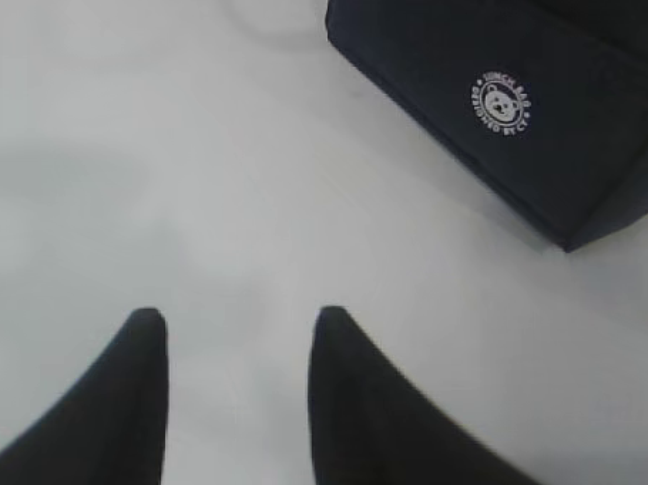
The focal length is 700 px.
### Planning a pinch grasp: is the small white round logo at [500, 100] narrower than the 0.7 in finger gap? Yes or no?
no

